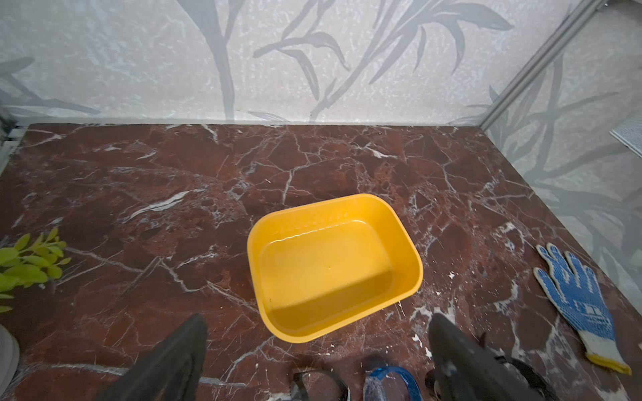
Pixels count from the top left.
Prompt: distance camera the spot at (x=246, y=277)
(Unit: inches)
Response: Close to 13.3in.

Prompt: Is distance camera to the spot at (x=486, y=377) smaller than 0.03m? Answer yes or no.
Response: No

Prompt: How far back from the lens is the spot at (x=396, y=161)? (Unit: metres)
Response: About 0.559m from the camera.

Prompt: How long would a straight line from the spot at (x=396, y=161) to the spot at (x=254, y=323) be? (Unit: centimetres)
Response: Best guess: 45.1cm.

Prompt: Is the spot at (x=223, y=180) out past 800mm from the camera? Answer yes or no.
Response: No

